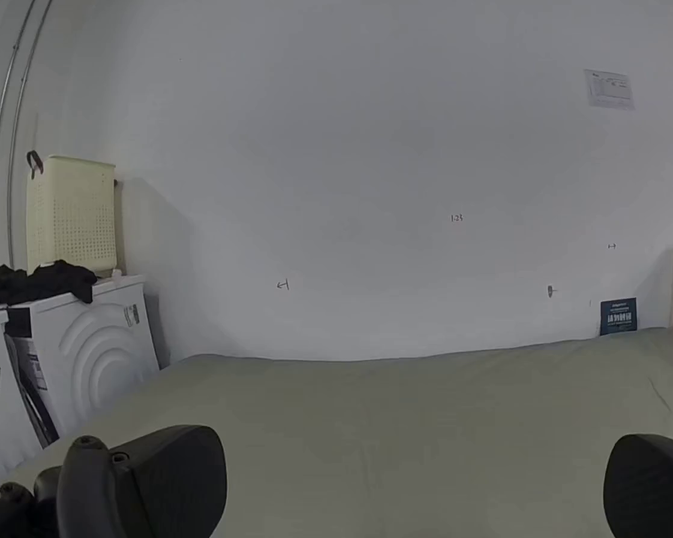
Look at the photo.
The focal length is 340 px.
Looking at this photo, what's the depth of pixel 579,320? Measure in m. Estimated at 1.023 m.
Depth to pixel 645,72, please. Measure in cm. Looks like 83.2 cm.
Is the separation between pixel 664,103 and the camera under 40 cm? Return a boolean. false
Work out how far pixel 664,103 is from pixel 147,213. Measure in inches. I get 89.5 in.
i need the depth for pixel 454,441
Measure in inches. Roughly 23.0 in from the viewpoint.
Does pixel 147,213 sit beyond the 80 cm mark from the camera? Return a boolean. true
